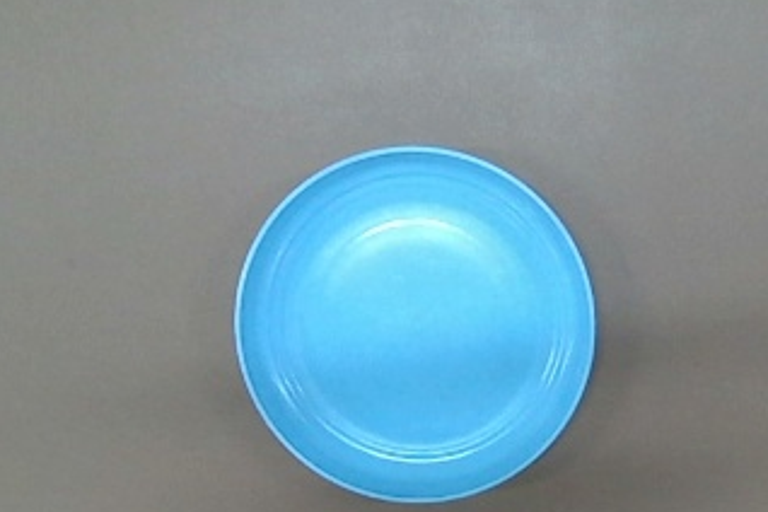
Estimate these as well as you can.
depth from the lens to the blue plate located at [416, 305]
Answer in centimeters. 52.5
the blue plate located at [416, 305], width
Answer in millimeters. 195
